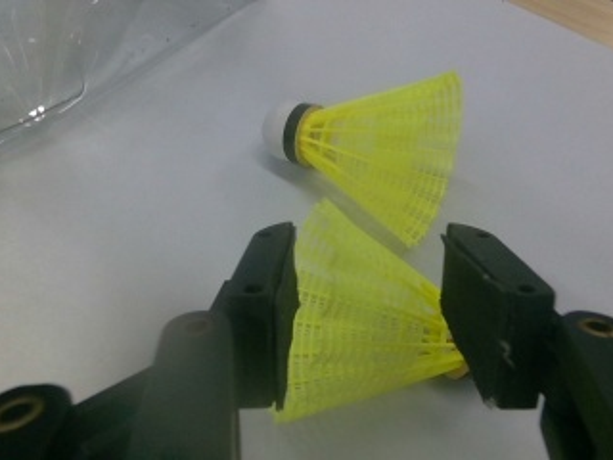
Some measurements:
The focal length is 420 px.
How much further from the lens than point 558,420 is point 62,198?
0.115 metres
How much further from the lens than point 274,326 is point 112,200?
0.103 metres
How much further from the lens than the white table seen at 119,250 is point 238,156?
0.025 metres
